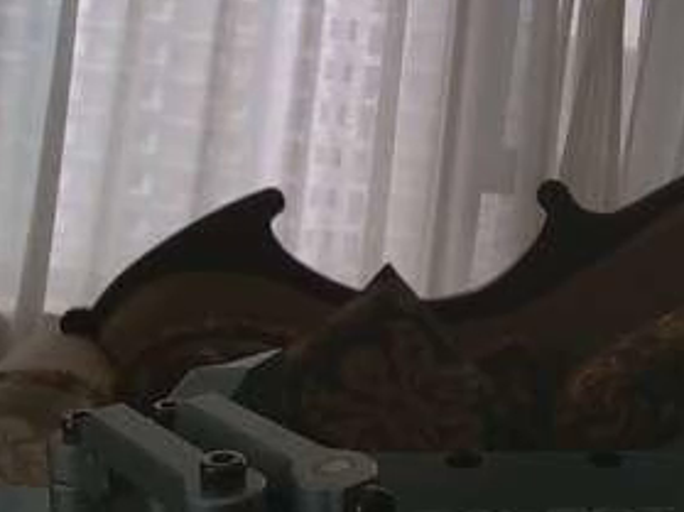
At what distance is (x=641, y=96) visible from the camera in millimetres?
2449

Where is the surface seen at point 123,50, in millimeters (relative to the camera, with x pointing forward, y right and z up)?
(2336, -517, 498)

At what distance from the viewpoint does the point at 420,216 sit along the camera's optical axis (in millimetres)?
2441

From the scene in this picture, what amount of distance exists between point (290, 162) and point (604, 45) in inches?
33.74

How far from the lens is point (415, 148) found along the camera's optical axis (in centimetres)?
241.3

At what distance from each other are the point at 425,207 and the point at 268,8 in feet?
2.056

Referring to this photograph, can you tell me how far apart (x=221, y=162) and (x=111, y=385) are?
930 millimetres

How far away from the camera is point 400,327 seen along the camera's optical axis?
5.149ft

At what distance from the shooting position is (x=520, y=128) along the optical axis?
2.425 metres

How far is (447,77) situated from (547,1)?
0.329 m

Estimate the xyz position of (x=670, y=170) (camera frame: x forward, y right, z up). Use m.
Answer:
(2.457, 0.866, 0.227)

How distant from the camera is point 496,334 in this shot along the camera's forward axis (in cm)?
177.8

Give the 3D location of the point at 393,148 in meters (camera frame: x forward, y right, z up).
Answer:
(2.409, 0.131, 0.276)

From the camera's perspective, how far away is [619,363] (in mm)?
1663

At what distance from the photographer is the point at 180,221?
7.877 feet

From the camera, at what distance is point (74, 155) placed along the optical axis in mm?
2367
